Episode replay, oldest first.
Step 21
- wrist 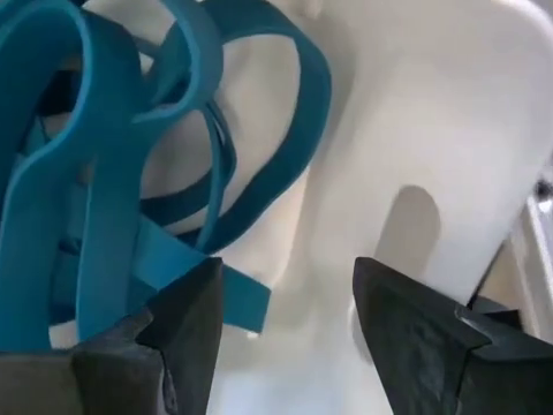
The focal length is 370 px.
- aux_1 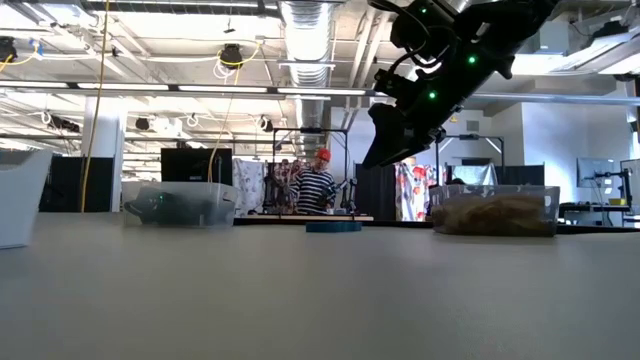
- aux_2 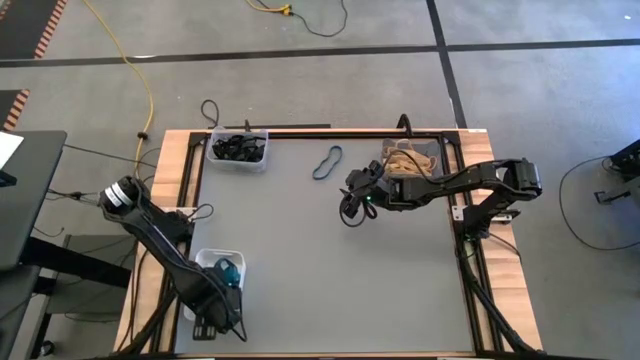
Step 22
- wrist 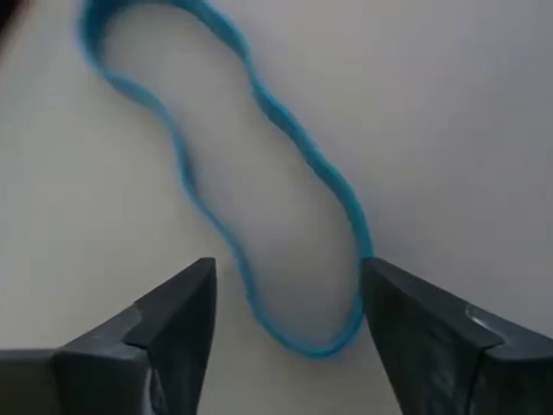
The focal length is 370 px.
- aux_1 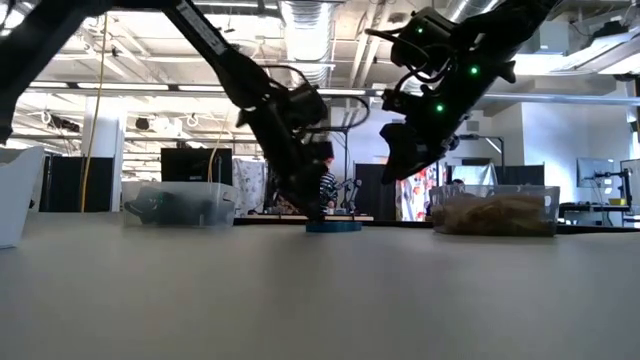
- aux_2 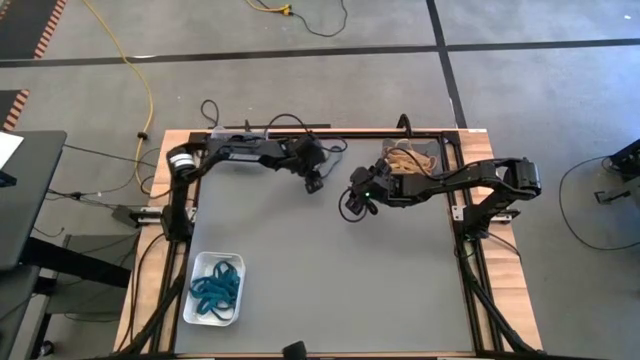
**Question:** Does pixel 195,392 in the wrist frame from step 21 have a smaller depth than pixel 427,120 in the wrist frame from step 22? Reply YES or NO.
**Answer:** YES

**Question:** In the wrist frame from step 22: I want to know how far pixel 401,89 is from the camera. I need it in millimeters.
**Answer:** 145

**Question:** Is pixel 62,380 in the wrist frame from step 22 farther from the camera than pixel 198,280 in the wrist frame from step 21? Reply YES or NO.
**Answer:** NO

